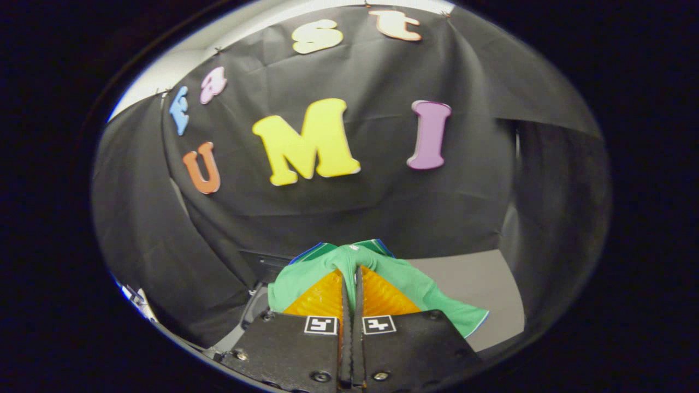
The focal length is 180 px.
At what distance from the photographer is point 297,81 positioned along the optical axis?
47.9cm

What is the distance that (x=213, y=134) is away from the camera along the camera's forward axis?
0.57 m

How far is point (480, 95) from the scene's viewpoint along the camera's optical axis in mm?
456

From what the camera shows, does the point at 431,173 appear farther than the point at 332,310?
Yes

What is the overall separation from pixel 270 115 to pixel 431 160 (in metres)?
0.64

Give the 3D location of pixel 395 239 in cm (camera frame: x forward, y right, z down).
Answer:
(73.9, 17.7, 20.6)

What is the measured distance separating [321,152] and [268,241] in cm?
59.9

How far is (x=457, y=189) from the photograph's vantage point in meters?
0.63

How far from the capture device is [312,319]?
0.06 m

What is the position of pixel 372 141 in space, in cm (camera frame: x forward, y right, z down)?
(58.2, 6.1, -22.8)

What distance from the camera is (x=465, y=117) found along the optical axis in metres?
0.51

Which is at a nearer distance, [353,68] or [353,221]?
[353,68]

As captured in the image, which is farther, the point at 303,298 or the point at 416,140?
the point at 416,140

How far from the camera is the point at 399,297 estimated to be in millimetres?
88

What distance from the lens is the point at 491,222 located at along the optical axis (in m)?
0.65

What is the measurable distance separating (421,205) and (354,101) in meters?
0.52

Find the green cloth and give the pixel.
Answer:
(415, 286)

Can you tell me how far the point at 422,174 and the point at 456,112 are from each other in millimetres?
328
